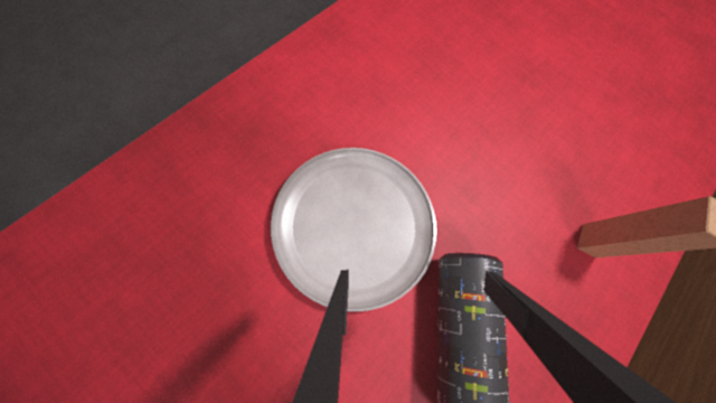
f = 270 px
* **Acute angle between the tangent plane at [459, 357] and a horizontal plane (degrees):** 46
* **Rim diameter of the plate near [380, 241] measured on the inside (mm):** 153
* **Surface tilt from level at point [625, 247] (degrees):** 89
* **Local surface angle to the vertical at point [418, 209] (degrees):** 68
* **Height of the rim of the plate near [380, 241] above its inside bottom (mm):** 10
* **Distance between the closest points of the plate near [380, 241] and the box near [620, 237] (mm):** 159
